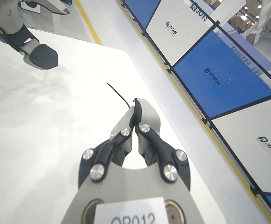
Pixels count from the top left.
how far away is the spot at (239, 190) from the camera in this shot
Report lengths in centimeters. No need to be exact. 152cm.
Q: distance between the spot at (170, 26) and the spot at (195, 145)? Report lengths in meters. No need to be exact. Looks like 2.46m.
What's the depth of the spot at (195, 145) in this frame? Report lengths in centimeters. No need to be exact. It's about 154cm away.
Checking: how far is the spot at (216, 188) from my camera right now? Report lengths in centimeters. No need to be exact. Its depth is about 132cm.
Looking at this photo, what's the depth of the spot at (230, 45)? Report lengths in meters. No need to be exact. Depth: 1.54m.
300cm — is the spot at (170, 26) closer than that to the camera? yes
